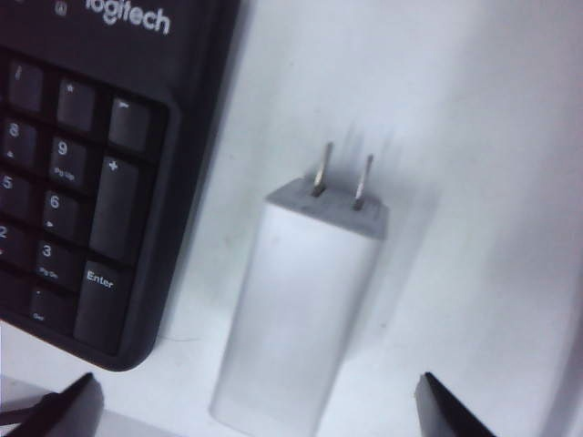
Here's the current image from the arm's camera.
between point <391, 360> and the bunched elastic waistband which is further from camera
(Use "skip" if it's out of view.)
skip
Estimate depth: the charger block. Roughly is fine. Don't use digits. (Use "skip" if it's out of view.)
One hundred five millimetres
